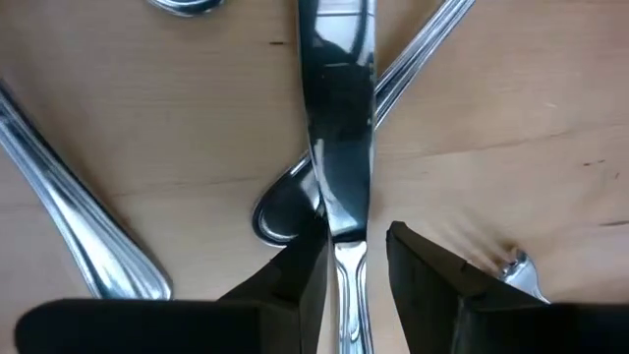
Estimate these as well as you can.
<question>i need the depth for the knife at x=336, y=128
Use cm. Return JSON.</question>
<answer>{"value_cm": 7.8}</answer>
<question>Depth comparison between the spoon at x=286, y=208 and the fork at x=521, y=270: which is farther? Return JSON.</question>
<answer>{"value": "fork"}</answer>
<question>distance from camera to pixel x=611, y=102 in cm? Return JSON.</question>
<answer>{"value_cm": 9.8}</answer>
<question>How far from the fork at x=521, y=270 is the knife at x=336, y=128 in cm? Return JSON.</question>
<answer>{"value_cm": 10.0}</answer>
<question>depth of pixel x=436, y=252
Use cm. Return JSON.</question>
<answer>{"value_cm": 7.7}</answer>
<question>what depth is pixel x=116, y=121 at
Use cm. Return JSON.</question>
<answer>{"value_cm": 6.7}</answer>
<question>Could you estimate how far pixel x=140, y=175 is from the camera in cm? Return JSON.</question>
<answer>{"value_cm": 7.4}</answer>
